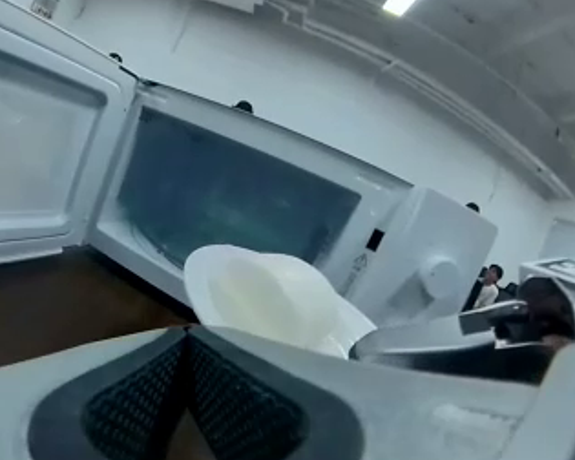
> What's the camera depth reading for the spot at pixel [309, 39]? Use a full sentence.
The camera depth at the spot at pixel [309, 39] is 3148 millimetres.
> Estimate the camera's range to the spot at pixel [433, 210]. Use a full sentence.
From the lens, the spot at pixel [433, 210] is about 275 millimetres away.
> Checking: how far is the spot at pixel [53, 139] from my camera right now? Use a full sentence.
From the lens, the spot at pixel [53, 139] is about 200 millimetres away.
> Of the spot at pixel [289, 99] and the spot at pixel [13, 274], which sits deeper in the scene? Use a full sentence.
Between the spot at pixel [13, 274] and the spot at pixel [289, 99], the one that lies farther from the camera is the spot at pixel [289, 99].
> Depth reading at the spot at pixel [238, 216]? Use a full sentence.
The spot at pixel [238, 216] lies at roughly 328 millimetres from the camera.
